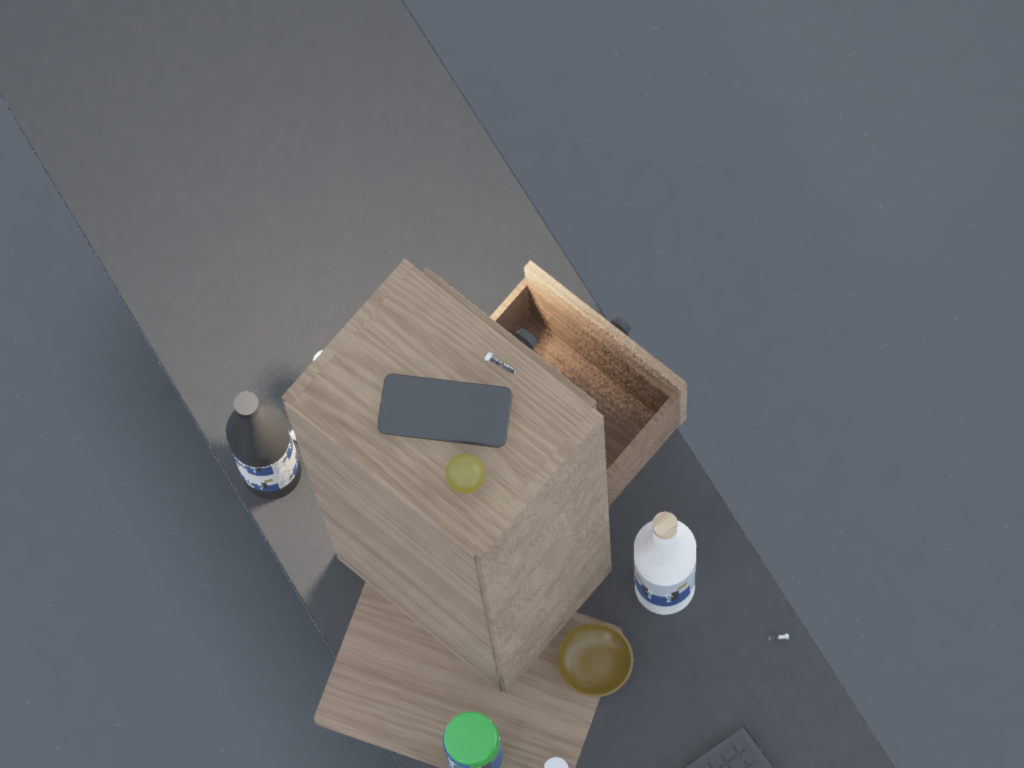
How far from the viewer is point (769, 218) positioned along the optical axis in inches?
220.89

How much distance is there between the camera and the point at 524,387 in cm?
388.0

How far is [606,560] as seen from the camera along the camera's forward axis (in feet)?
14.576

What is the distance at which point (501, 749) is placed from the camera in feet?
14.427

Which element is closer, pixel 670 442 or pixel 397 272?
pixel 397 272

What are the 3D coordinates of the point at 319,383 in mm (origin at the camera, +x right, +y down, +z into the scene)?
(-210, -1, 3890)

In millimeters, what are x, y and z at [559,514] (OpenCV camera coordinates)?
(54, 147, 4018)

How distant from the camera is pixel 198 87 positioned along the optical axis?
4.734 metres

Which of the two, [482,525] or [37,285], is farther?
[37,285]

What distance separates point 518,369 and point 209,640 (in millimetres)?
1678

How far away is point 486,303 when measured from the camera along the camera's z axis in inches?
182.23

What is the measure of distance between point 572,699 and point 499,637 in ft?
0.982

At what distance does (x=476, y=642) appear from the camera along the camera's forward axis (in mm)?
4288

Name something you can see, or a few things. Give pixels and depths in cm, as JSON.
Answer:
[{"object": "jar", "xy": [472, 742], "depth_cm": 433.1}, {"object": "bottle", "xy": [664, 564], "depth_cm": 429.8}]

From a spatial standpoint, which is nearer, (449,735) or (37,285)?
(449,735)

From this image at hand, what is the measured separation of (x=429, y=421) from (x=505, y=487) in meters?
0.110

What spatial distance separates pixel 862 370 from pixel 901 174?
0.331 m

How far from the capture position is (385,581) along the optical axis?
4.407 meters
